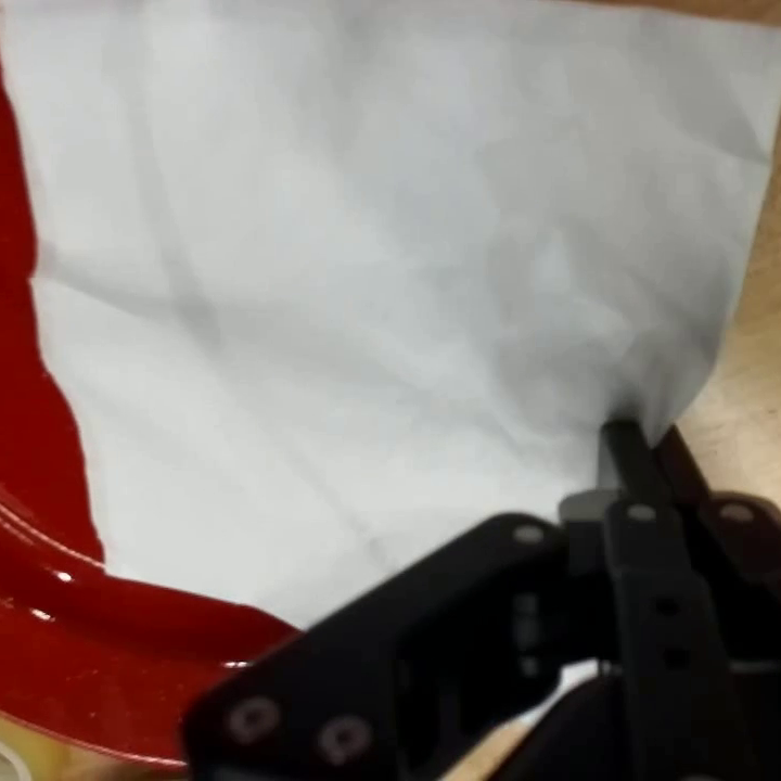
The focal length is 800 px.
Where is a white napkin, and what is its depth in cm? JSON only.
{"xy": [396, 204], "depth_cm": 17.2}
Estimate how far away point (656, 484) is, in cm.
13.7
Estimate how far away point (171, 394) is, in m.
0.20
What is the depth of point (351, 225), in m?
0.17
